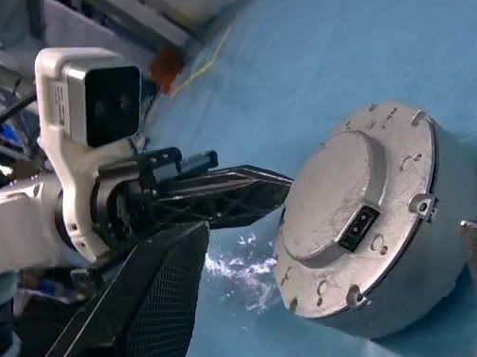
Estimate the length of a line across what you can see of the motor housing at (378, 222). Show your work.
Physical span ~ 8.4 cm
Edges: (341, 330), (419, 109)
Span in the image = sqrt((419 - 341)**2 + (330 - 109)**2) = 234 px
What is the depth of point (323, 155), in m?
0.162
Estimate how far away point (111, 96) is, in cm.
19.6
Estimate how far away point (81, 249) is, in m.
0.197
